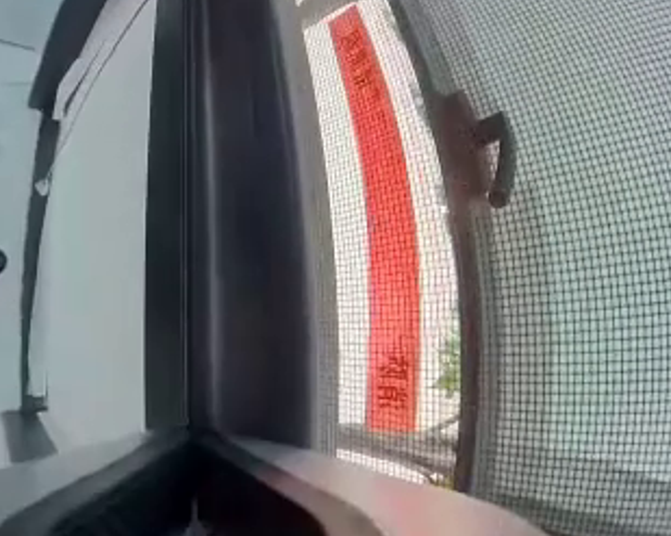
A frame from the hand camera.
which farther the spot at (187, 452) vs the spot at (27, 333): the spot at (27, 333)
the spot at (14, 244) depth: 531 mm
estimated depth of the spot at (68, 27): 455 mm
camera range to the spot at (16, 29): 501 mm
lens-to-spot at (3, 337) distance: 484 mm
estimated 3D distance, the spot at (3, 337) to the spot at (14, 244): 244 mm
